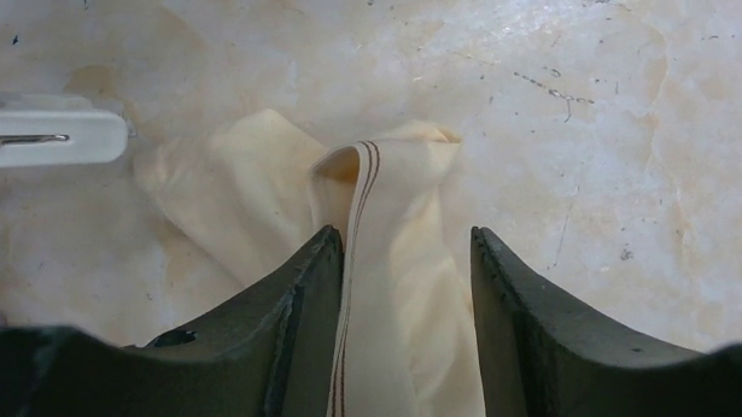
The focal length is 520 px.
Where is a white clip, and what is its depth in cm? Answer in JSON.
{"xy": [18, 129], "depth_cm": 12.6}
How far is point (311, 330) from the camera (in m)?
0.103
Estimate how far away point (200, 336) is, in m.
0.077
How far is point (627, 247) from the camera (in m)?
0.195
